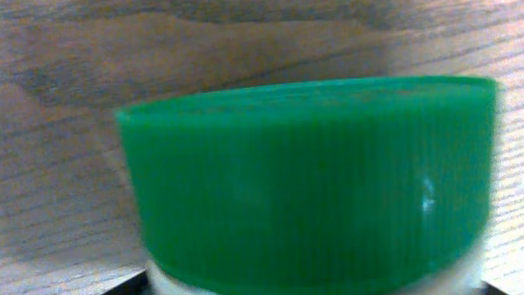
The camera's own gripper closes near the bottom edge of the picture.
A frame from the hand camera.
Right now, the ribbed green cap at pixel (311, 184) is 3 centimetres from the gripper tips.
